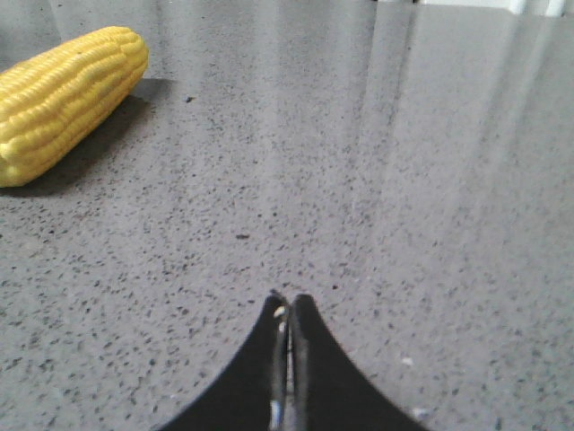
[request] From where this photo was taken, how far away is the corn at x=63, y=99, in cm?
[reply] Looking through the camera, the corn at x=63, y=99 is about 22.5 centimetres away.
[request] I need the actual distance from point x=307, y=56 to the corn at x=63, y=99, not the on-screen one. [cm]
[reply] distance from point x=307, y=56 to the corn at x=63, y=99 is roughly 24.1 centimetres
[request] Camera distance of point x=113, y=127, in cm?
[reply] From where the picture was taken, point x=113, y=127 is about 28.0 centimetres away.
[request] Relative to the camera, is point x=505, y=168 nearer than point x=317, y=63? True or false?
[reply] True.
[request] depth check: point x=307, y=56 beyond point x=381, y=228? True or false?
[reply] True.
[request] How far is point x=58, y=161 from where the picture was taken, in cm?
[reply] Along the camera's viewing axis, point x=58, y=161 is 24.5 centimetres out.
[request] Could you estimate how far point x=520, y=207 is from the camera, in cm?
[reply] From the lens, point x=520, y=207 is about 23.2 centimetres away.
